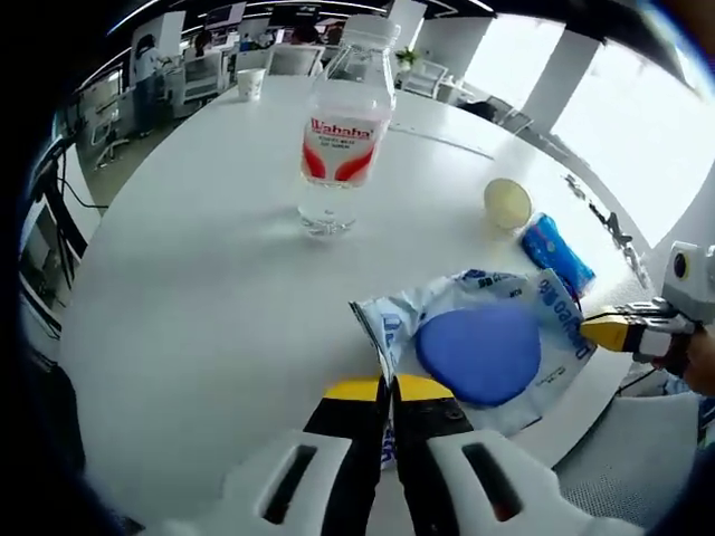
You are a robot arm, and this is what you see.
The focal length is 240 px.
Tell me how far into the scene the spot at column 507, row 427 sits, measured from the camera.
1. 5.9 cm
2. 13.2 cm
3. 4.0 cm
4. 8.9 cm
2
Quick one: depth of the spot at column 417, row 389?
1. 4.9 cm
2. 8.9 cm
2
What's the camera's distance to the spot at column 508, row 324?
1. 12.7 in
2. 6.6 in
2
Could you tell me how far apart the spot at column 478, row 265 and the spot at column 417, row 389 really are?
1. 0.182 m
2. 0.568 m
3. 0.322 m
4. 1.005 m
1
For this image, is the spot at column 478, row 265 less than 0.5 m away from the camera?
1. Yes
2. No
1
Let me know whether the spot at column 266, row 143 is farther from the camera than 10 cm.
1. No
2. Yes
2
